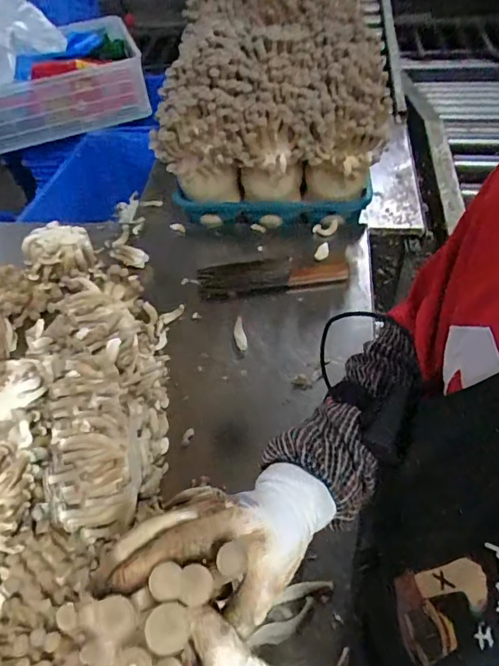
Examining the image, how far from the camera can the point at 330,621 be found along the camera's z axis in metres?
0.614

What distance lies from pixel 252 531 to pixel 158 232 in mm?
864

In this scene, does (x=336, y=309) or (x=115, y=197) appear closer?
(x=336, y=309)

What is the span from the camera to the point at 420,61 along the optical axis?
8.204 ft

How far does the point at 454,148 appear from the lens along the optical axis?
1.311 m

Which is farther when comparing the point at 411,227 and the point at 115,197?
the point at 115,197

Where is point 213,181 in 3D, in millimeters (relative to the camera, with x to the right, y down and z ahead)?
(-75, -316, 1043)

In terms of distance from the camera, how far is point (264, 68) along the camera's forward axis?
106.0 centimetres

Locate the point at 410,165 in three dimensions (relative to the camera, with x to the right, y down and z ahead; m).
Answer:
(0.420, -0.435, 1.303)

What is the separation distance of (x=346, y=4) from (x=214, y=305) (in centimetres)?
88.8

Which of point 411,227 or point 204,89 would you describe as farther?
point 411,227

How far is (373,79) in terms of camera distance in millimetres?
1006

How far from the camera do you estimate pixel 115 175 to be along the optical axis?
1.723 m

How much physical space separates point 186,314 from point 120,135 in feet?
3.214

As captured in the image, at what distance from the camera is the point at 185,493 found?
713mm

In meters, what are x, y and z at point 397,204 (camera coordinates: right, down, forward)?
(0.348, -0.303, 1.178)

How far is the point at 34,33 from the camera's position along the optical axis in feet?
5.048

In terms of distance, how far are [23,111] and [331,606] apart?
1.544 meters

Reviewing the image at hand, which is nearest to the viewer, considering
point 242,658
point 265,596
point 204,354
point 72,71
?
point 242,658

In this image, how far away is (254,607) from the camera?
33.2 centimetres

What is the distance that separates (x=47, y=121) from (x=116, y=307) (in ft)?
3.401

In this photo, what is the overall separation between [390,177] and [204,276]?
586mm

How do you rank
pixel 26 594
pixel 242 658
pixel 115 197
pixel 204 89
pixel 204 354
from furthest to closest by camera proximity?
pixel 115 197 → pixel 204 89 → pixel 204 354 → pixel 26 594 → pixel 242 658
